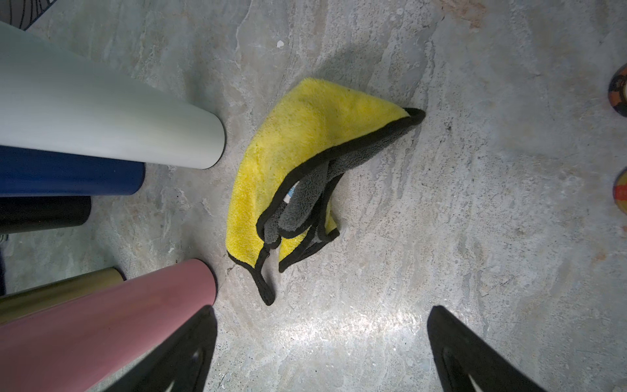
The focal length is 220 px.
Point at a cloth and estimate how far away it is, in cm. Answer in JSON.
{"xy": [327, 127], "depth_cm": 16.1}
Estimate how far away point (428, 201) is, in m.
0.199
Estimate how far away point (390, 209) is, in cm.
20.9
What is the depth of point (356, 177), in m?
0.219
